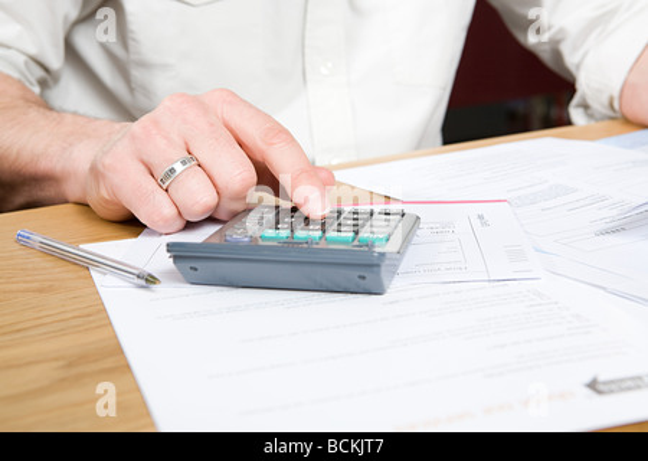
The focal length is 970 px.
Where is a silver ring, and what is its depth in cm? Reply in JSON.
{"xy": [176, 170], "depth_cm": 52.9}
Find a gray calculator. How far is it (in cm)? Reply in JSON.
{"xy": [300, 251], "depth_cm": 45.6}
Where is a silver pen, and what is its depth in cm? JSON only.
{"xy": [87, 258], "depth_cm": 50.8}
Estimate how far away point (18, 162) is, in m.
0.650
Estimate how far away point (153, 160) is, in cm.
53.7
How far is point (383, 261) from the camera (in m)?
0.445
